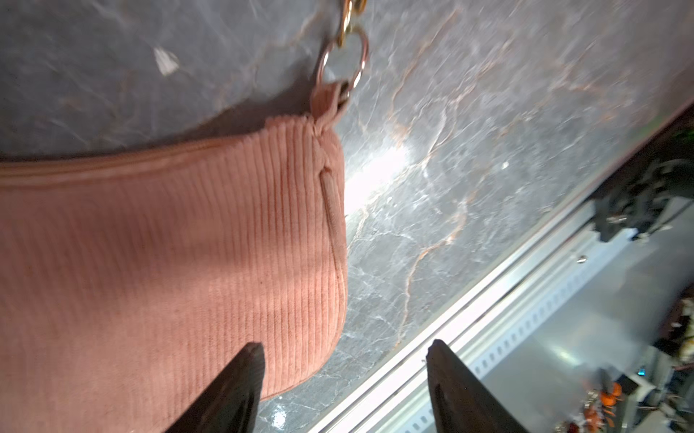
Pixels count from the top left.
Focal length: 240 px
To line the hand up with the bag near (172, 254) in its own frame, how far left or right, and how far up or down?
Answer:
left: 7.6 centimeters, then up: 2.4 centimeters
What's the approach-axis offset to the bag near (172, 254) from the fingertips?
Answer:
roughly 2.7 centimeters
